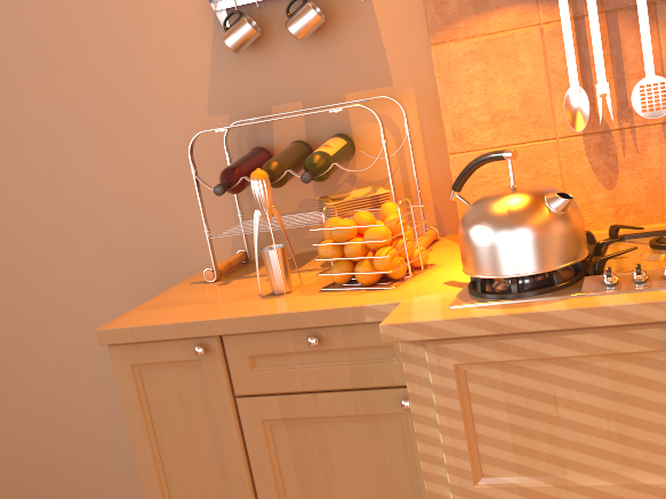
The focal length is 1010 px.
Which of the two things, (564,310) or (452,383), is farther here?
(452,383)

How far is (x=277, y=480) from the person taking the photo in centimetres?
225

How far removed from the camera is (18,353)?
317cm

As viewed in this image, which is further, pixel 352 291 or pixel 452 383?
pixel 352 291

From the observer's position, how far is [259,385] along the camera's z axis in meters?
2.20

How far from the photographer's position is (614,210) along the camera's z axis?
2.29 meters

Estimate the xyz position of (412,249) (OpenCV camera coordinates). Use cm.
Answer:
(17, 0, 221)

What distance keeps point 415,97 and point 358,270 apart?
22.8 inches

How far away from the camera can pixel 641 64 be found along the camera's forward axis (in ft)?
7.22

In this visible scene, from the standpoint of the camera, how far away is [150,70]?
109 inches

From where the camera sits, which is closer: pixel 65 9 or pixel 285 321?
pixel 285 321

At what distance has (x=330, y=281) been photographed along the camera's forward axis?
2.32 meters

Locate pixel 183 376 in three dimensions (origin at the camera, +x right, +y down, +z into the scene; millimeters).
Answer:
(-336, 285, 2272)

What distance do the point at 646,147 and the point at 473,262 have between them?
60 centimetres

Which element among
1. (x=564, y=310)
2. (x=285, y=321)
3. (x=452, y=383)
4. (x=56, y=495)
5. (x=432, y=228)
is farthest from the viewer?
(x=56, y=495)

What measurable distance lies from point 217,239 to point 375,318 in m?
0.91

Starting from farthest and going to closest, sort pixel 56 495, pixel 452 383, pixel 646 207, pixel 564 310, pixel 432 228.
1. pixel 56 495
2. pixel 432 228
3. pixel 646 207
4. pixel 452 383
5. pixel 564 310

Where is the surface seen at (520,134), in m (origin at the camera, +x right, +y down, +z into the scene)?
(0.43, -0.26, 2.33)

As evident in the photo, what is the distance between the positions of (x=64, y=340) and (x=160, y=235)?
1.65 ft

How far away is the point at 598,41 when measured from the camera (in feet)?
7.15

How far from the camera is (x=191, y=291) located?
2.50 m

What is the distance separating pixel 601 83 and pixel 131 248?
1.42 m

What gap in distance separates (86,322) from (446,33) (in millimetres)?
1429
